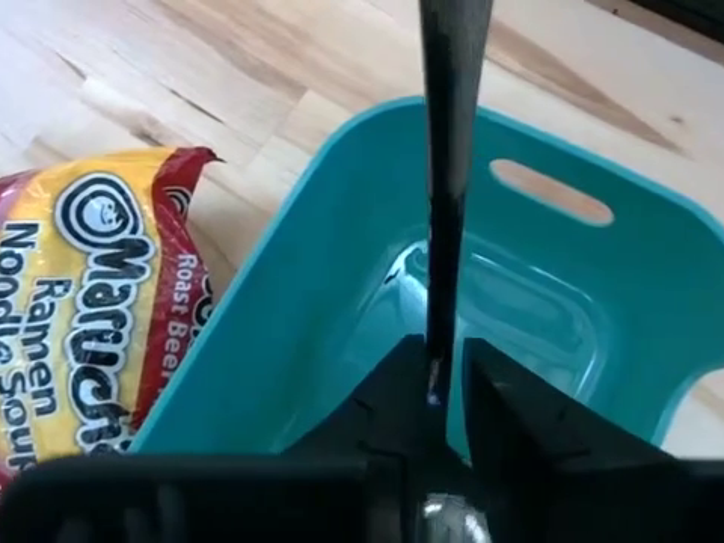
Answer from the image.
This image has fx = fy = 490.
Input: Swiping the ramen packet at (65, 296) toward the gripper: right or left, from the camera's view?
Output: right
Input: Suppose the gripper grabbed at its current spot and missed the ramen packet at (65, 296); from the camera's view, was the miss to the left or right of the ramen packet at (65, 296)?
Output: right
